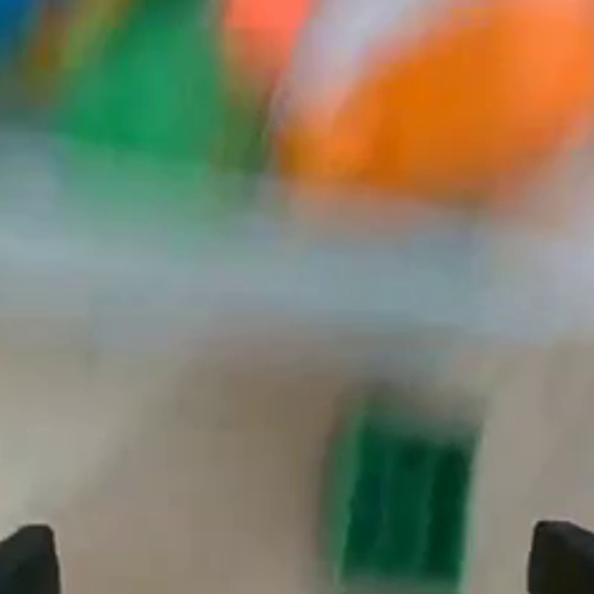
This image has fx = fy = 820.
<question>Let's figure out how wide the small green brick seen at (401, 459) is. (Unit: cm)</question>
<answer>3.4 cm</answer>
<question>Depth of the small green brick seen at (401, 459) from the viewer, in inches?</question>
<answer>7.8 in</answer>
